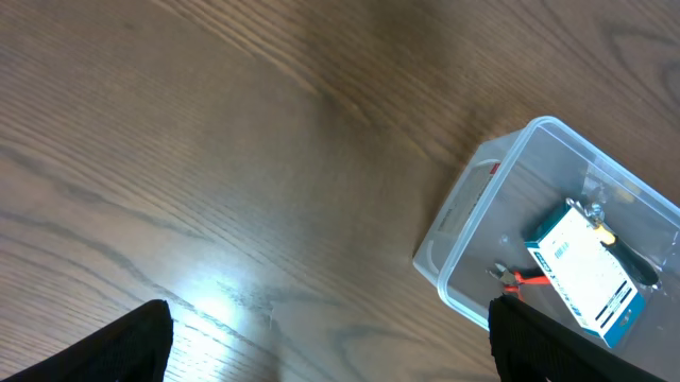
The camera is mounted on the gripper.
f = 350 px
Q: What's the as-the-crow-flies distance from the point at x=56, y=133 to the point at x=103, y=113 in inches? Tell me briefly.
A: About 1.8 inches.
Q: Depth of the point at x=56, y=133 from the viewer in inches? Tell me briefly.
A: The point at x=56, y=133 sits about 12.5 inches away.
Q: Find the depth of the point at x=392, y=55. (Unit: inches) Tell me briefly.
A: It's 14.5 inches away.
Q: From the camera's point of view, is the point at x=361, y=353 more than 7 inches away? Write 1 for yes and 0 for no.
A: 1
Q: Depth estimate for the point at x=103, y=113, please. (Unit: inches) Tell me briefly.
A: The camera is 12.7 inches from the point at x=103, y=113.
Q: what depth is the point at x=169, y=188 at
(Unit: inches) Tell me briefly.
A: It's about 13.1 inches away.
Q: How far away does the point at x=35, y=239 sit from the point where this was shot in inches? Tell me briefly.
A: It's 12.4 inches away.
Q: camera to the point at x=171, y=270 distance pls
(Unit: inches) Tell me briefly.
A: It's 13.2 inches away.
